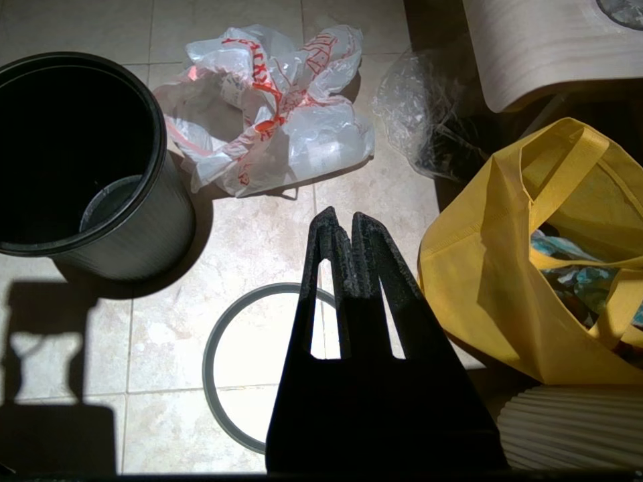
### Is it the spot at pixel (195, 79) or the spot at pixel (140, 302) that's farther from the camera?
spot at pixel (140, 302)

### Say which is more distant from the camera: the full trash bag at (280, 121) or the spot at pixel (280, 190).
spot at pixel (280, 190)

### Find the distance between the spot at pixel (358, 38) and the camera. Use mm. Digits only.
730

